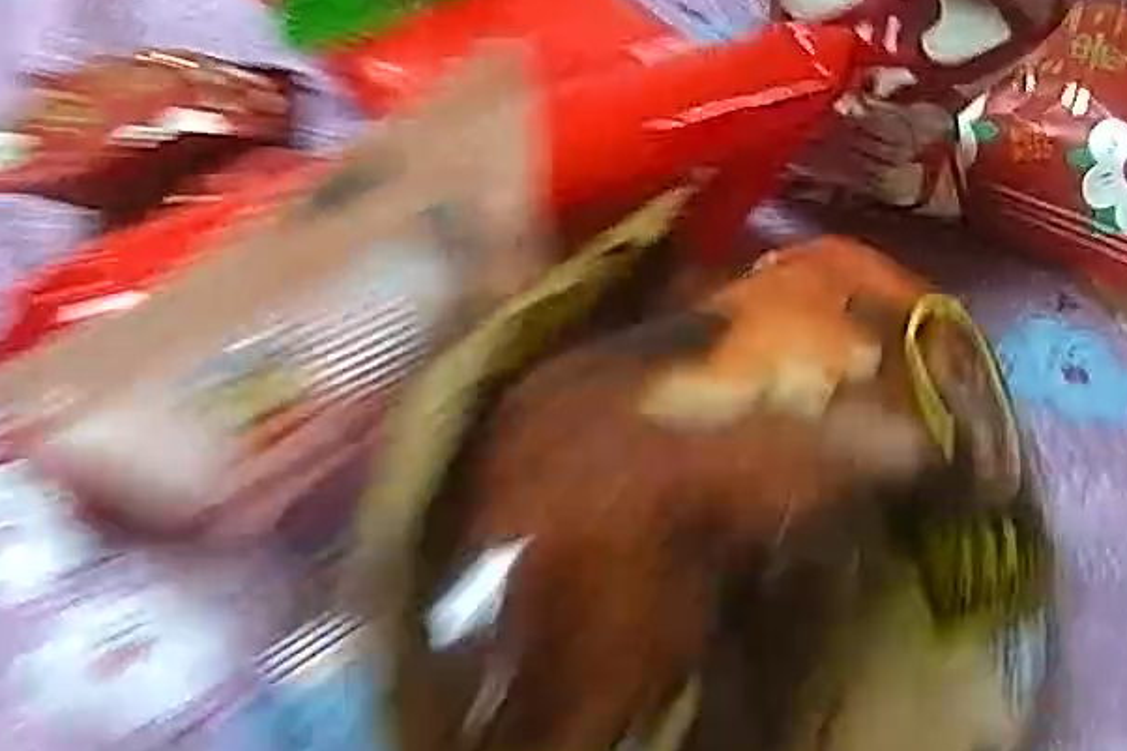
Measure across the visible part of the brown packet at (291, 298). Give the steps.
Real size ≈ 2.3 cm
Edges: (245, 225), (374, 429)
Size in the image = √((374 - 245)² + (429 - 225)²) = 241 px
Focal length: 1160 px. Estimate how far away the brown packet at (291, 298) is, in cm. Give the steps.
Distance from the camera = focal length × real size / size in the image = 1160 × 2.3 / 241 = 11.1 cm
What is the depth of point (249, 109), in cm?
18.7
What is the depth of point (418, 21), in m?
0.198
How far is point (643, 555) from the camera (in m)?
0.104
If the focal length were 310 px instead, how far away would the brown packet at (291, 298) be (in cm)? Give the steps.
Distance from the camera = focal length × real size / size in the image = 310 × 2.3 / 241 = 3.0 cm
